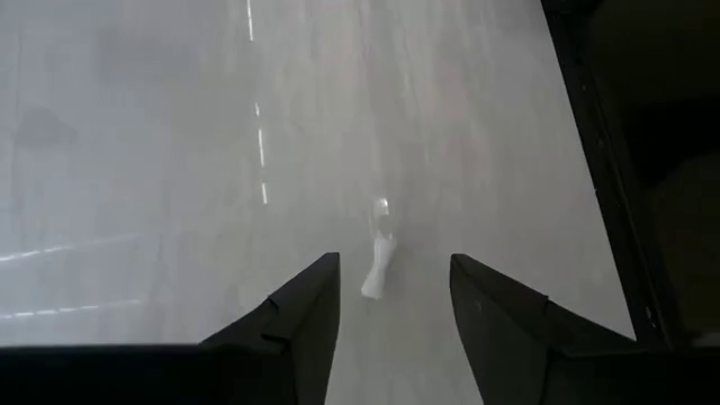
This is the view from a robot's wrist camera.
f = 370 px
the spot at (261, 131) depth from viewpoint	0.17 m
measured depth of the spot at (619, 299)	0.15 m
distant one of the spot at (477, 267), the spot at (368, 234)	The spot at (368, 234)
lens-to-spot at (478, 186) distance	0.16 m
the spot at (366, 371) depth value	0.15 m
the spot at (514, 284) range from camera	0.08 m
